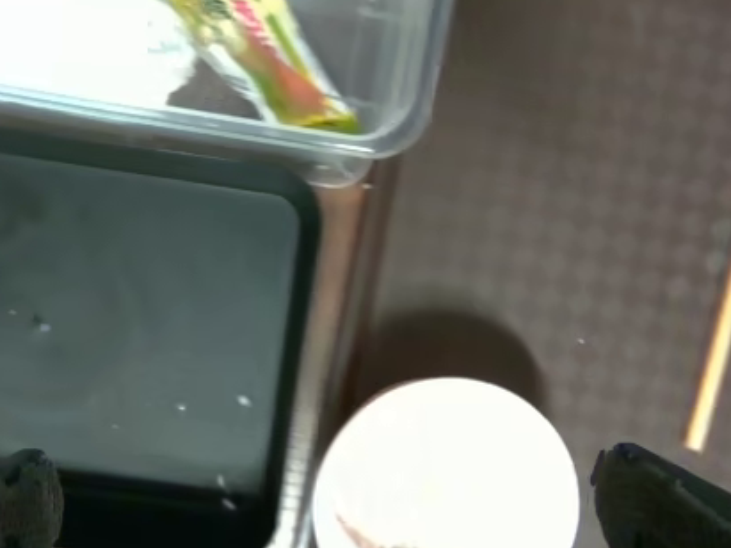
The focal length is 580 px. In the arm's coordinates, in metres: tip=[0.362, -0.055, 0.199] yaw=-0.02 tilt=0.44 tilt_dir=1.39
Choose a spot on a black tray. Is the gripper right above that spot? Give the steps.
Black tray: at (27, 290)
Spot straight below the gripper: (290, 328)
Offset right in the image: about -0.133 m
Offset up in the image: about 0.018 m
Image right, in the arm's axes = (cos(yaw), sin(yaw)) = (cos(-0.02), sin(-0.02)) = (1.000, -0.020)
Image up, in the arm's axes = (-sin(yaw), cos(yaw)) = (0.020, 1.000)
Move = offset right * image right + offset up * image up = -0.133 * (1.000, -0.020) + 0.018 * (0.020, 1.000) = (-0.133, 0.021) m
New position = tip + move = (0.362, -0.055) + (-0.133, 0.021) = (0.229, -0.034) m
Length of the move = sqrt((-0.133)^2 + 0.021^2) = 0.135 m
Lined up (within 0.02 m)? 0.135 >= 0.02, so no
